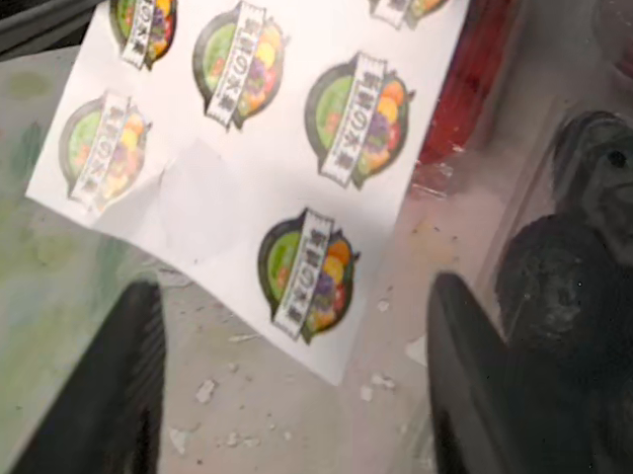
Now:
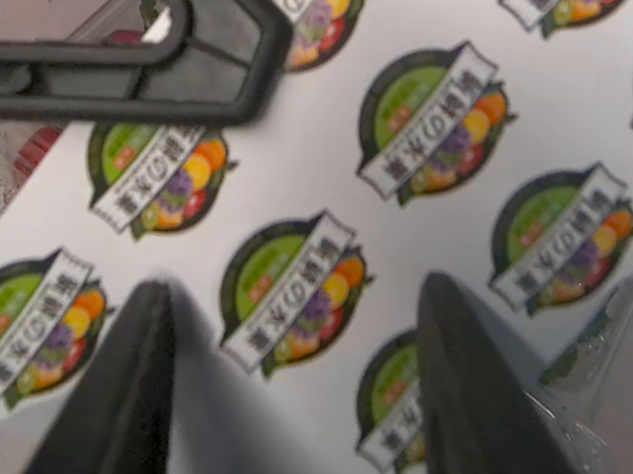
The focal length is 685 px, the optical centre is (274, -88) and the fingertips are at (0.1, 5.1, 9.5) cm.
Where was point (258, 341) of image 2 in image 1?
[226, 104]
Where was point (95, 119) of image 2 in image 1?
out of view
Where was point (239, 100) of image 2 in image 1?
out of view
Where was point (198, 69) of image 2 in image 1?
out of view
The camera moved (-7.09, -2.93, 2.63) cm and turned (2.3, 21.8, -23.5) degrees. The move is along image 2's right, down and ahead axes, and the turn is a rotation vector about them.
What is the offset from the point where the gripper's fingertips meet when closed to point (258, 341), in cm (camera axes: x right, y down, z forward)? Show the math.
In image 1: (226, 104)
Lens distortion: small
Corrected for the turn = (226, 104) rotated by (-2.3, -21.8, 23.5) degrees = (-146, 62)
Shift in x = -146 - 258 = -404 px
Pixels from centre = -146 - 274 = -420 px
Depth = (focal length * move right - pixels from centre * move ahead) / shift = (685 * (-7.09) - (-420) * 2.63) / (-404) = (-4856.65 - (-1104.6)) / (-404) = -3752.05 / (-404) = 9.3 cm
Right of the camera ≈ -0.2 cm
Down from the camera ≈ 5.4 cm
Offset = (right, down, depth) - fingertips = (-0.2, 5.4, 9.3) - (0.1, 5.1, 9.5) = (-0.3, 0.3, -0.2) cm
Would closing now pinch that exact spot? yes
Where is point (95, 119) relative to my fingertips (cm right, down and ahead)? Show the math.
In image 1: out of view, so can't triangulate
Depth ≈ 9.4 cm
Right of the camera ≈ -2.5 cm
Down from the camera ≈ 2.6 cm
Offset = (right, down, depth) - fingertips = (-2.5, 2.6, 9.4) - (0.1, 5.1, 9.5) = (-2.6, -2.5, -0.1) cm
Would closing now pinch that exact spot? no
